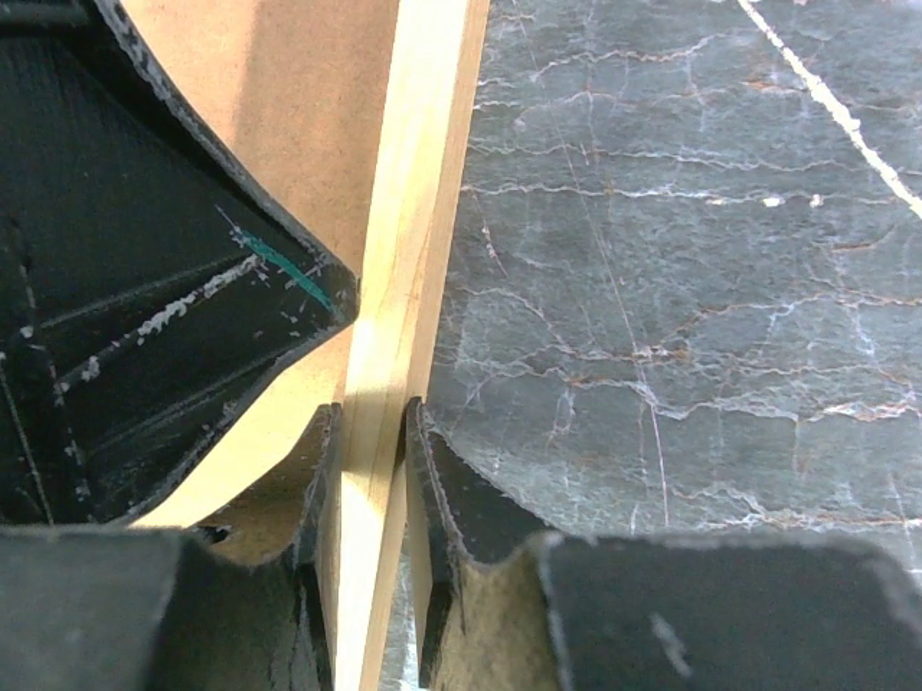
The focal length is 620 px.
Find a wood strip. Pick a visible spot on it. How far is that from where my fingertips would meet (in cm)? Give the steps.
Where the fingertips would meet: pixel (377, 418), depth: about 15.0 cm
Wood strip: pixel (453, 42), depth: about 13.2 cm
Forward = object depth - fingertip depth = 13.2 - 15.0 = -1.8 cm
Right of the fingertips: about 1.6 cm
Down from the fingertips: about -8.2 cm
Total distance = sqrt(forward^2 + right^2 + down^2) = sqrt((-1.8)^2 + 1.6^2 + (-8.2)^2) = 8.5 cm
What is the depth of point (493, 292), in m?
0.146
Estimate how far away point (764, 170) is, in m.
0.121
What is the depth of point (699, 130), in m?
0.125
